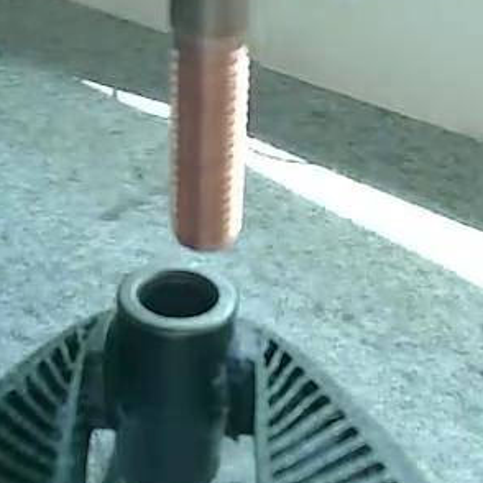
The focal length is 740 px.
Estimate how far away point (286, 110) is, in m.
0.504
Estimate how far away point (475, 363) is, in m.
0.307
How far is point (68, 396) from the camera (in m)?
0.104
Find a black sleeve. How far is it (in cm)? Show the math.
Position in the image: (174, 365)
Endpoints: (104, 375), (227, 389)
Size in the image = √((227 - 104)² + (389 - 375)²) = 124 px
Real size ≈ 1.9 cm
Distance = focal length × real size / size in the image = 740 × 1.9 / 124 = 11.3 cm
